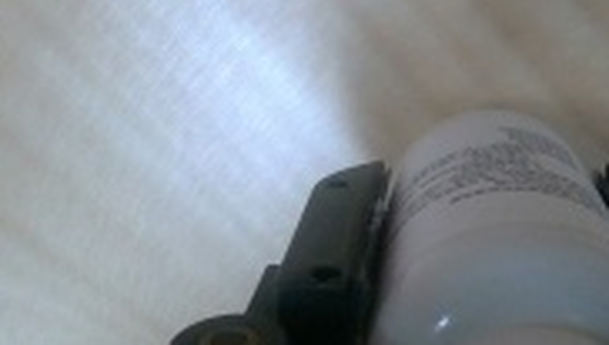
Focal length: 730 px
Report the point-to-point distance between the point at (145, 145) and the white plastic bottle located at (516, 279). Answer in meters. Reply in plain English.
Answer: 0.077 m or so.
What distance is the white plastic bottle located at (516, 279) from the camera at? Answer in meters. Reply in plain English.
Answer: 0.066 m from the camera.
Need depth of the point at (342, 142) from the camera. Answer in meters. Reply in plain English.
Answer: Estimated at 0.120 m.
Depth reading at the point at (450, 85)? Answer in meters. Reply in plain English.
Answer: The camera is 0.114 m from the point at (450, 85).
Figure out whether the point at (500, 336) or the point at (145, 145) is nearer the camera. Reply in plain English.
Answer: The point at (500, 336) is closest.
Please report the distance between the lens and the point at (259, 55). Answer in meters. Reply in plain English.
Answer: 0.118 m.
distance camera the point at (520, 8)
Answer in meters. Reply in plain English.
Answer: The depth is 0.108 m.
